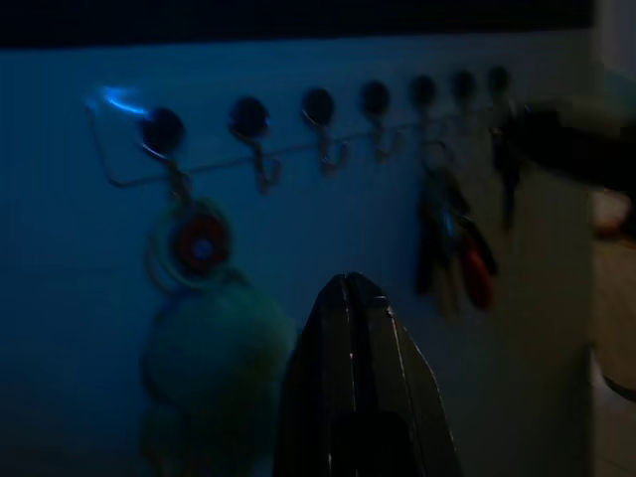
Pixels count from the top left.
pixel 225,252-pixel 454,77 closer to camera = pixel 225,252
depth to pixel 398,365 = 76 mm
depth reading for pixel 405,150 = 226 mm
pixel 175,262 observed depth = 150 mm
